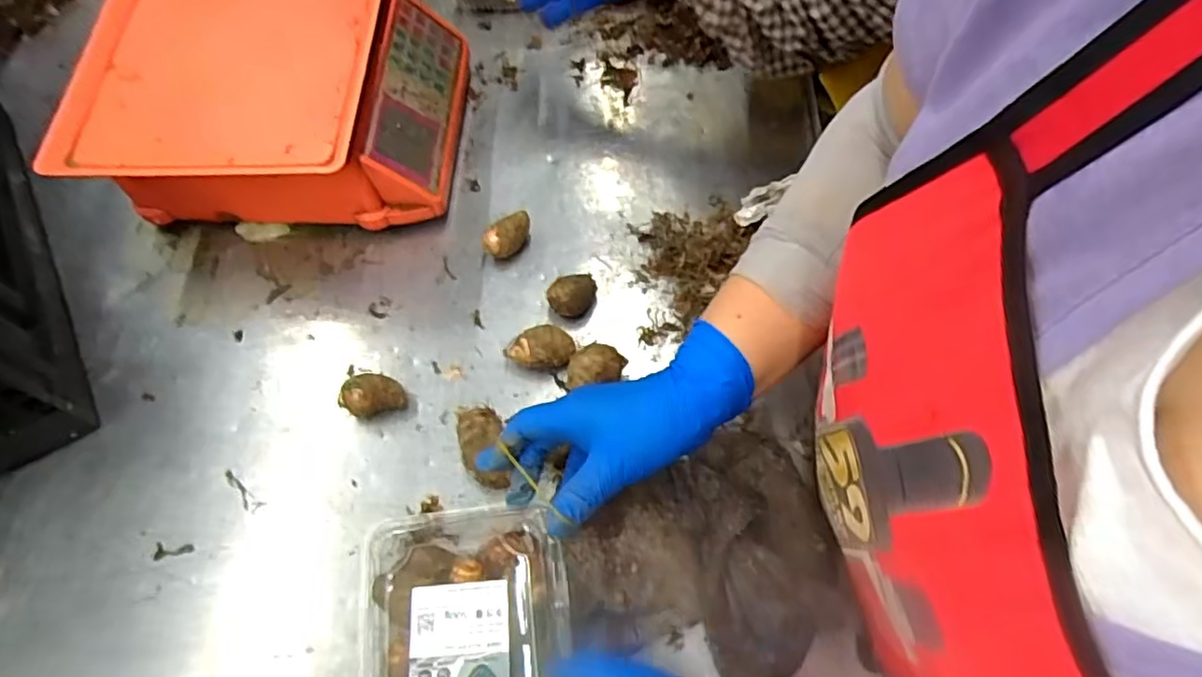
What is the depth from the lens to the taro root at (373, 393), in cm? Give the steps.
Edge pixels: (338, 396), (408, 396)
True size across the line of sight ≈ 5.7 cm
Size in pixels = 408 − 338 = 70 px
Focal length ≈ 650 px
Depth = focal length × true size / size in pixels = 650 × 5.7 / 70 = 52.9 cm
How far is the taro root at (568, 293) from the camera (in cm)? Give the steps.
Edge pixels: (546, 296), (596, 296)
True size across the line of sight ≈ 4.3 cm
Size in pixels = 596 − 546 = 50 px
Depth = focal length × true size / size in pixels = 650 × 4.3 / 50 = 55.9 cm
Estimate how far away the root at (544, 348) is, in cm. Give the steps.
Edge pixels: (504, 350), (576, 350)
True size across the line of sight ≈ 6.0 cm
Size in pixels = 576 − 504 = 72 px
Depth = focal length × true size / size in pixels = 650 × 6.0 / 72 = 54.2 cm
